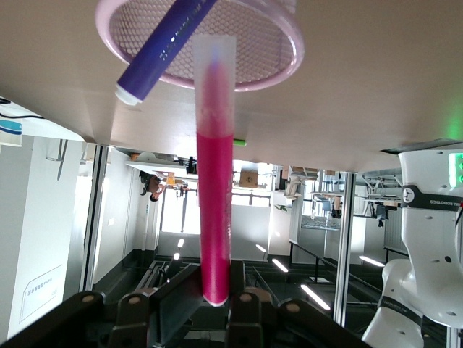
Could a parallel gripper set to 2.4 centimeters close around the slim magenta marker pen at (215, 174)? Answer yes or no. yes
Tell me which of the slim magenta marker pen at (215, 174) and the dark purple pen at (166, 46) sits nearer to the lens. slim magenta marker pen
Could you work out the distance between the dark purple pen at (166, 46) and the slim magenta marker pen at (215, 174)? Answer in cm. 7.0
